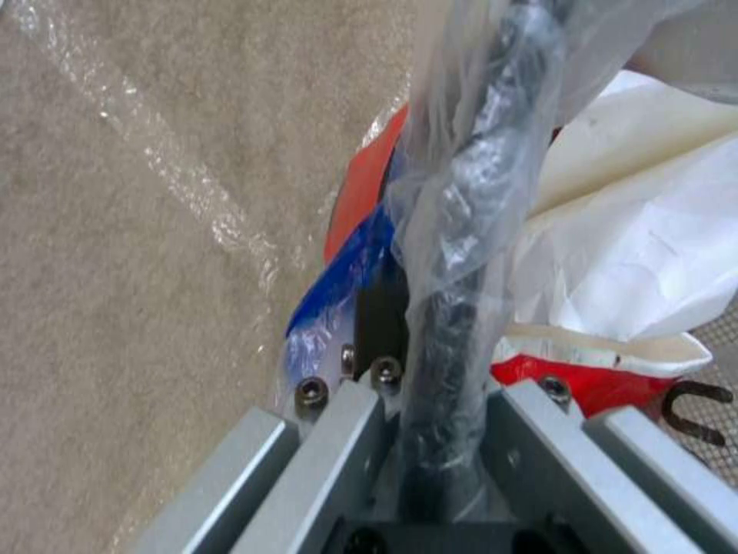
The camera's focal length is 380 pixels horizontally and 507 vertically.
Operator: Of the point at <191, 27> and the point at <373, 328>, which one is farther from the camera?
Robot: point at <191, 27>
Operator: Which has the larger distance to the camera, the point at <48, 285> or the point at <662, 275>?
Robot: point at <48, 285>
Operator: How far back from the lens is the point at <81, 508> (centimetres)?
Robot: 36.4
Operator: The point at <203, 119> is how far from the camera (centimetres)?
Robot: 44.3
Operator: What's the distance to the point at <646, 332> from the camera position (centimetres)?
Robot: 17.0
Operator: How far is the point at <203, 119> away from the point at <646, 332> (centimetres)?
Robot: 45.1
